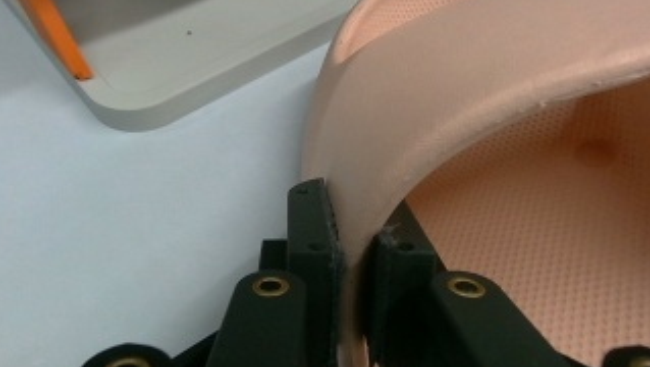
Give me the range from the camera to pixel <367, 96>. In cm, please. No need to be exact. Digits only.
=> 10
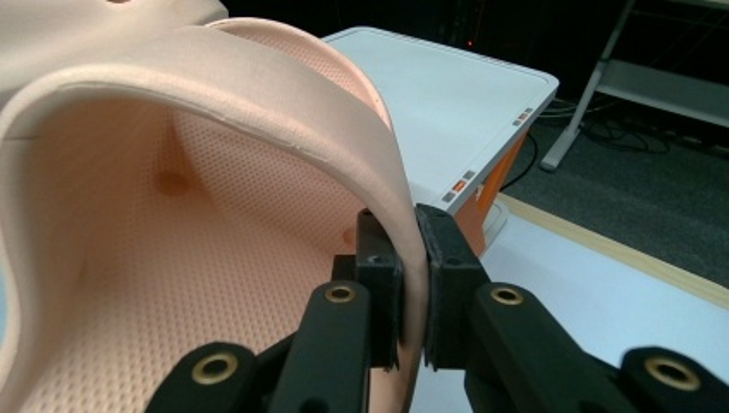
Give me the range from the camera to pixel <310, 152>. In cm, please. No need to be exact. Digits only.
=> 7
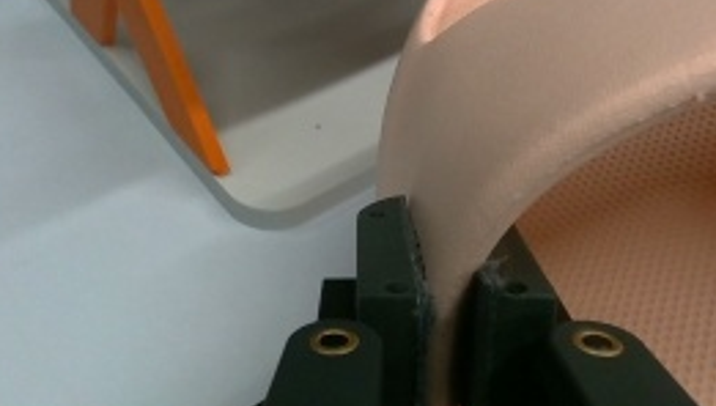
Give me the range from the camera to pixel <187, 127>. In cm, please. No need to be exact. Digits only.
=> 24
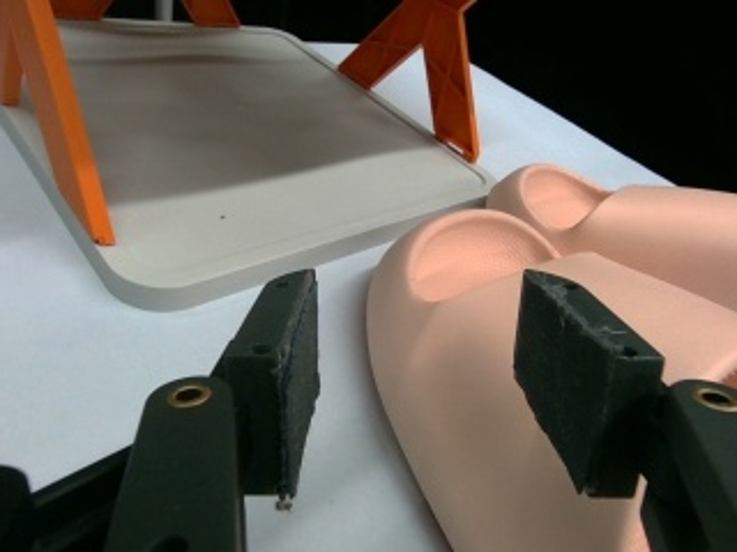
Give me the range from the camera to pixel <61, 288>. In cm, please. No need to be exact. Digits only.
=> 18
